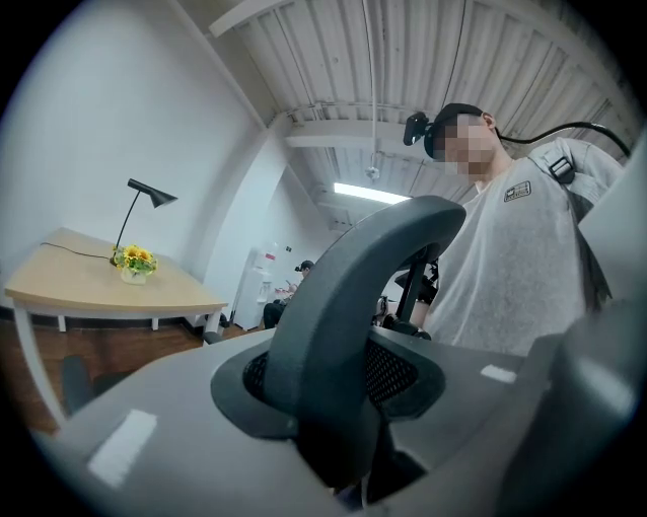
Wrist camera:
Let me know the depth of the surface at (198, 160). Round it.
105 cm.
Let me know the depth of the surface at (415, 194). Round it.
242 cm.
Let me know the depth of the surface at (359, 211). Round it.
331 cm.
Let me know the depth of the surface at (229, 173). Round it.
144 cm.
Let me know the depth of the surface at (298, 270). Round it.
210 cm.
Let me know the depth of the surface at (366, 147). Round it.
148 cm.
